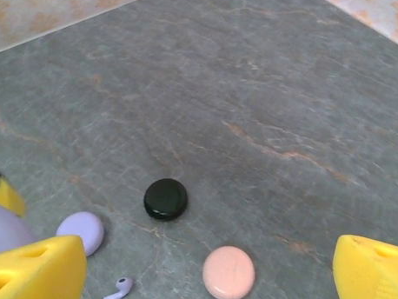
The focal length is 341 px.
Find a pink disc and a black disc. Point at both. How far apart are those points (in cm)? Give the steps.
Pink disc: pixel (228, 273), depth ≈ 31.5 cm
Black disc: pixel (164, 199), depth ≈ 36.8 cm
Offset in the image plane ≈ 8.8 cm
Depth offset = 36.8 - 31.5 = 5.3 cm
Total distance = sqrt(offset in the image plane^2 + depth offset^2) = sqrt(8.8^2 + 5.3^2) = 10.3 cm
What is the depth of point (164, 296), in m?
0.324
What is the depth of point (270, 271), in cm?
33.2
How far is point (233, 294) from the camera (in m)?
0.306
